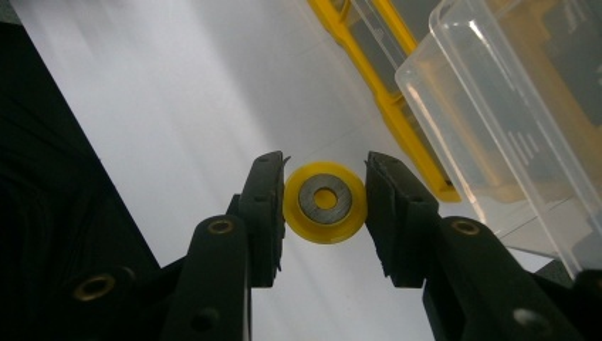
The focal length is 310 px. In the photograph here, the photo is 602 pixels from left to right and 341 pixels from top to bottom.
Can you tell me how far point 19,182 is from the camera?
0.397m

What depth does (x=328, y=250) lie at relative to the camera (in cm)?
38.2

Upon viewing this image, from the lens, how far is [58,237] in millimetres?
399

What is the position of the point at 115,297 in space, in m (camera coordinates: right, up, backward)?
(-0.032, -0.022, -0.053)

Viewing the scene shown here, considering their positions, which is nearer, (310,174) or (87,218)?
(310,174)

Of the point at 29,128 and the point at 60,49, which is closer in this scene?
the point at 60,49

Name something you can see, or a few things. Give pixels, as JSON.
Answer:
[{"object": "pulled-out clear drawer", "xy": [511, 121]}]

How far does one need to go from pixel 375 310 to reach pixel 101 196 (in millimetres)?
402

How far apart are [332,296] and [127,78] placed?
1.210 feet

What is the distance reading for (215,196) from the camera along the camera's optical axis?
376 millimetres

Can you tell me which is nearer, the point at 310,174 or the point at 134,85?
the point at 310,174

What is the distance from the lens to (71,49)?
37.6 cm

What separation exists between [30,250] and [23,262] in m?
0.015

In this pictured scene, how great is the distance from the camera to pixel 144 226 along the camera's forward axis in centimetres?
36.5

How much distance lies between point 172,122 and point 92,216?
0.613ft

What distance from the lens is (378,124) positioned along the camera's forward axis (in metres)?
0.401

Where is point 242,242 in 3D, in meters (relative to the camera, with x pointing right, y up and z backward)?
(-0.012, -0.015, -0.066)

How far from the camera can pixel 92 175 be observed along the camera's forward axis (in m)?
0.432
